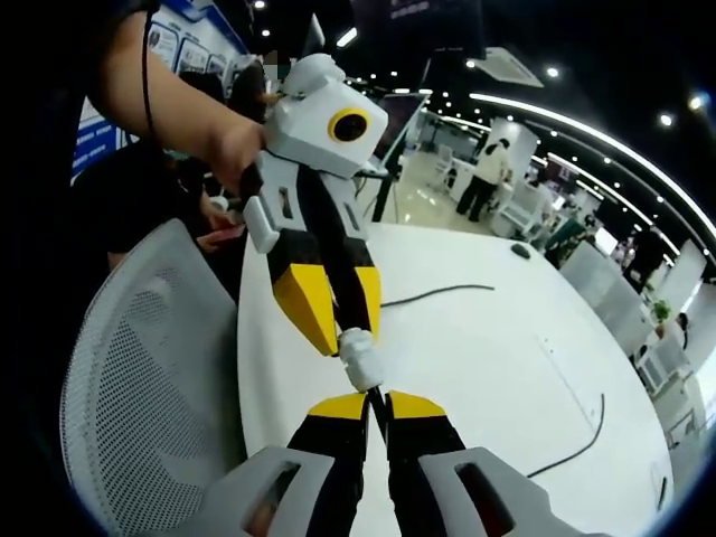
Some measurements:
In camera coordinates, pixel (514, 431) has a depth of twenty-five centimetres.
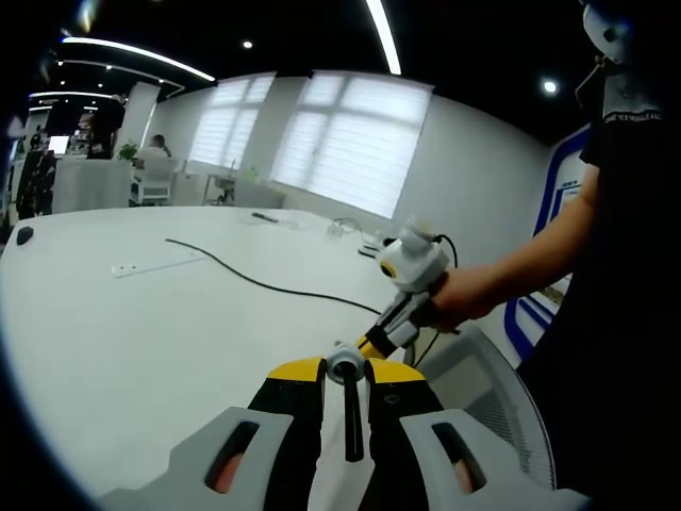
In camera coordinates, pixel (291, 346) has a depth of thirty-seven centimetres.
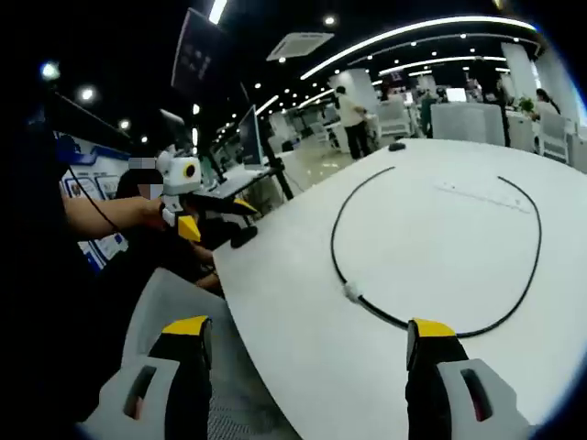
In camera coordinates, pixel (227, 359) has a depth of twenty-three centimetres.
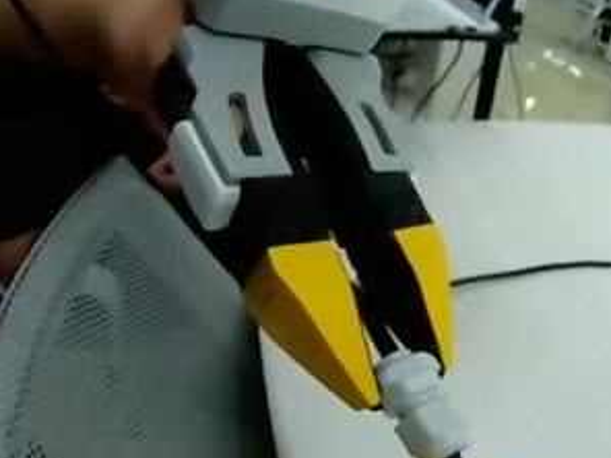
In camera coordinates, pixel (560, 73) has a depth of three hundred four centimetres.
